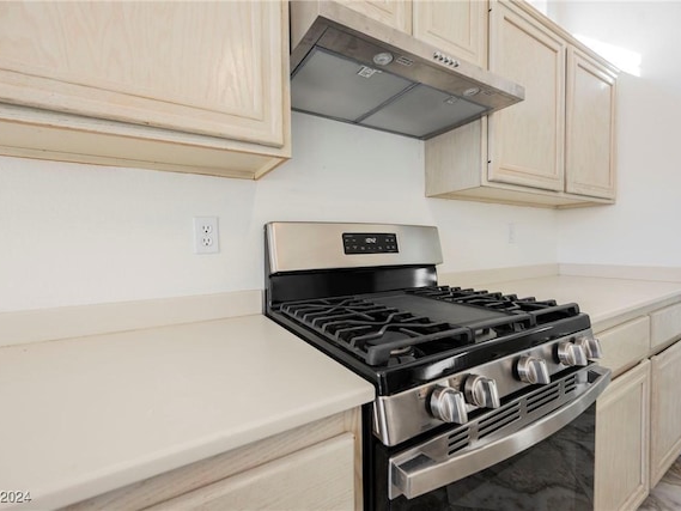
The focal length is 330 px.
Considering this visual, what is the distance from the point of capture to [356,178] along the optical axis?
52.3 inches

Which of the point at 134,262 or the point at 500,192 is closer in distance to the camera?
the point at 134,262

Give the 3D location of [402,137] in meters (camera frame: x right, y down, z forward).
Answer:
(0.27, -0.51, 1.44)

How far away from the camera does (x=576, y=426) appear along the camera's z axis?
2.83 ft

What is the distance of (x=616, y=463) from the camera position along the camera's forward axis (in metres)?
1.12

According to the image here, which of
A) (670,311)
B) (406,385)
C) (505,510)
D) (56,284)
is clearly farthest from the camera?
(670,311)

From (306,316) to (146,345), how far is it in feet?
1.25

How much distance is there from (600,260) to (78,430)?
8.04ft

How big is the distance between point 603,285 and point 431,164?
1.07 m

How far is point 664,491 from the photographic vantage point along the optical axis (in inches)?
57.9

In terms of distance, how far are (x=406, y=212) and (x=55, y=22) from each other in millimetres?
1195

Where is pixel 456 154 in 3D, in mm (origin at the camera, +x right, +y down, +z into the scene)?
(476, -411, 1359)

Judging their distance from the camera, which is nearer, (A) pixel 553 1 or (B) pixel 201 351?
(B) pixel 201 351

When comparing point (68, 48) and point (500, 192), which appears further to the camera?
point (500, 192)

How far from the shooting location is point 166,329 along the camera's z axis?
928mm

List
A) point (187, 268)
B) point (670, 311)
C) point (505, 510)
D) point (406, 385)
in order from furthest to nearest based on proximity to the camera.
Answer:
point (670, 311), point (187, 268), point (505, 510), point (406, 385)

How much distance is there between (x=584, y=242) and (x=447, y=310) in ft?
5.29

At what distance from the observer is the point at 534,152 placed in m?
1.43

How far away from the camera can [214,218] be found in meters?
1.05

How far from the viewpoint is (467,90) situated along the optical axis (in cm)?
105

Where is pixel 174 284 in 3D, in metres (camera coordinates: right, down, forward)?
(-0.48, 0.08, 0.99)

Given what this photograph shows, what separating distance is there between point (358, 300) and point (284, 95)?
25.2 inches

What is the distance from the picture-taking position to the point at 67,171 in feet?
2.81
